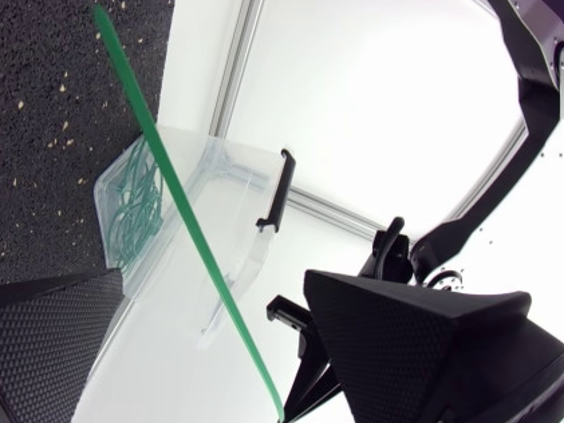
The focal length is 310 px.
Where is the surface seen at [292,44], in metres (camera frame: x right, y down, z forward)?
(0.039, -0.371, 0.614)

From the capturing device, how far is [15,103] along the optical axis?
0.117 meters

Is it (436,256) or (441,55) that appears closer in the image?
(436,256)

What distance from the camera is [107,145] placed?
0.834 feet

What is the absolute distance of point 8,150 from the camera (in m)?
0.125

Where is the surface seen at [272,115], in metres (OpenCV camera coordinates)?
(-0.018, -0.241, 0.745)

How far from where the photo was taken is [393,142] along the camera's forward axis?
73.3 cm

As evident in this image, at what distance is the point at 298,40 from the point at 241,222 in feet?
1.708

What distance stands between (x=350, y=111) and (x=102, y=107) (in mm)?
600

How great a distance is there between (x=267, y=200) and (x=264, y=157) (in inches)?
2.60

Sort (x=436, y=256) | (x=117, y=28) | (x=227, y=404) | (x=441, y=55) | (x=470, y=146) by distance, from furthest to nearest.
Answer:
(x=470, y=146)
(x=441, y=55)
(x=227, y=404)
(x=436, y=256)
(x=117, y=28)

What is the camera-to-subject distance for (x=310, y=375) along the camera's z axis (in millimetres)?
213

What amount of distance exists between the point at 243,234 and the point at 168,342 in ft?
1.254

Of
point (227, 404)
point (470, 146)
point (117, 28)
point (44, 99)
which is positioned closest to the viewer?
point (44, 99)

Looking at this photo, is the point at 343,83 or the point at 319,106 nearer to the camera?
the point at 343,83

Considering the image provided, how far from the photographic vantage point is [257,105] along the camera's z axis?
28.71 inches

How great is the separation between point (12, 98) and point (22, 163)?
1.96 inches

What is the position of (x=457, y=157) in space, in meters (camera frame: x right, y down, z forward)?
(0.483, -0.135, 0.718)

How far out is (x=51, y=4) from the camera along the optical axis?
0.106 meters

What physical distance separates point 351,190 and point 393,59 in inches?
15.08

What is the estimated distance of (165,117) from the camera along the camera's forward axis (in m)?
0.414

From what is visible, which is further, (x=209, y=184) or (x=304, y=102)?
(x=304, y=102)

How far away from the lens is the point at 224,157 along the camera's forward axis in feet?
1.072
